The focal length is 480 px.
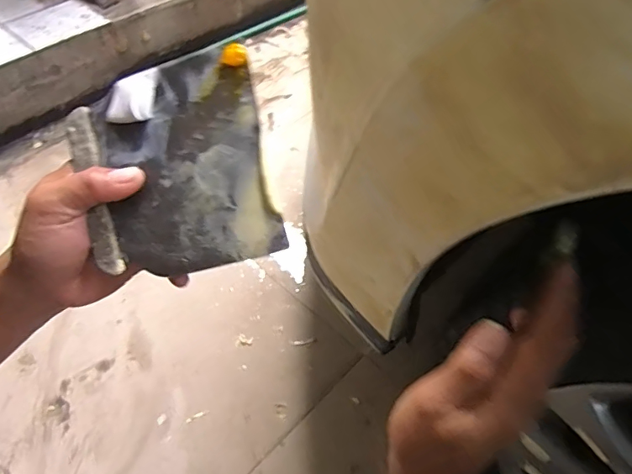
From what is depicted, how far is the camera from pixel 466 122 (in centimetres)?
29.8

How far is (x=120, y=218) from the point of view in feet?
0.88

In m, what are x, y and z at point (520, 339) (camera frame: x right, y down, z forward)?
(0.105, 0.053, 0.258)

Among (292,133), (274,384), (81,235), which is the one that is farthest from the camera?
(292,133)

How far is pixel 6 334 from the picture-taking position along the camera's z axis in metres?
0.30

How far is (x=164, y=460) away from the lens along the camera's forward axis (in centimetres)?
67.5

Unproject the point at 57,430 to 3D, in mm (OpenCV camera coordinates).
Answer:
(-388, 291, 687)

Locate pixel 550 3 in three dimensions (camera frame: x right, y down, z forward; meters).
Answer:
(0.108, -0.108, 0.231)

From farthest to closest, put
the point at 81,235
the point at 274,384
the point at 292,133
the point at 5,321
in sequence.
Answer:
the point at 292,133, the point at 274,384, the point at 5,321, the point at 81,235

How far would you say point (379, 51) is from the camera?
1.123 feet

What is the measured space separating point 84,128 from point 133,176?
49 mm

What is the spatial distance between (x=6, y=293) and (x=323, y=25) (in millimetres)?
323

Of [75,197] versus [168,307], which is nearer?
[75,197]

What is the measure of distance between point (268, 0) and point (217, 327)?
112.3 centimetres

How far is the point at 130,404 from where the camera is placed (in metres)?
0.72

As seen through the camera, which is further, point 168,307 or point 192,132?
point 168,307

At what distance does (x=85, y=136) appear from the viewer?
0.27 m

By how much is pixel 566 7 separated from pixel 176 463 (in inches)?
27.34

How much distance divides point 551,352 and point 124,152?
0.866 feet

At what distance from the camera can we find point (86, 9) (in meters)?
1.19

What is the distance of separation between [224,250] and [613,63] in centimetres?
20.3

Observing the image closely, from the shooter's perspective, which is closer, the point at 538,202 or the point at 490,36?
the point at 490,36

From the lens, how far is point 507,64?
26.1cm
